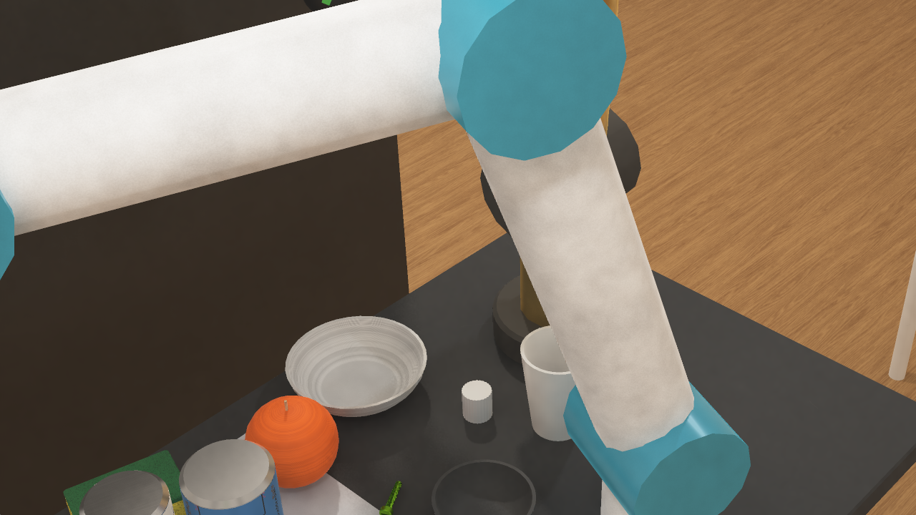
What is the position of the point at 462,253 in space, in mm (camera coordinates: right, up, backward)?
(10, 8, -2570)

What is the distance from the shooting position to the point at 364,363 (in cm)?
121.4

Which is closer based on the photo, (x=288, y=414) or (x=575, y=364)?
(x=575, y=364)

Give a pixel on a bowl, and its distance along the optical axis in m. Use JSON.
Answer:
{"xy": [356, 365], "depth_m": 1.213}

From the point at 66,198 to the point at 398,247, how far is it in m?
1.094

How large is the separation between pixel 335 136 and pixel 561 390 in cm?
52.7

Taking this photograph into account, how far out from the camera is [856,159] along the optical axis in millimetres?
2809

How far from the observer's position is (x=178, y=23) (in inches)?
49.97

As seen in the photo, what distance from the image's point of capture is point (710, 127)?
9.670ft

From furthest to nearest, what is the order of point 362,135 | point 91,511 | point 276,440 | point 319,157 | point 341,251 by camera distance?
1. point 341,251
2. point 319,157
3. point 276,440
4. point 91,511
5. point 362,135

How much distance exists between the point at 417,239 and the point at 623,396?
1.857 meters

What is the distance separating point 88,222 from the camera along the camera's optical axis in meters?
1.288

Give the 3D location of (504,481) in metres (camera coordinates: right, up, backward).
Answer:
(0.040, -0.194, -1.067)

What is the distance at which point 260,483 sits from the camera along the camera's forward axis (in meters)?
0.941

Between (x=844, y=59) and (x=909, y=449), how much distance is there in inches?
90.18

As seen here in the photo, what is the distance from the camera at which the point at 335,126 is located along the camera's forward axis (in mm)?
598

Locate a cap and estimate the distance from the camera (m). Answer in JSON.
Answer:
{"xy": [476, 401], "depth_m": 1.129}

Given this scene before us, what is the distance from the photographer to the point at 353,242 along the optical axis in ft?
5.250

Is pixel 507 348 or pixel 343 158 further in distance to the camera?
pixel 343 158
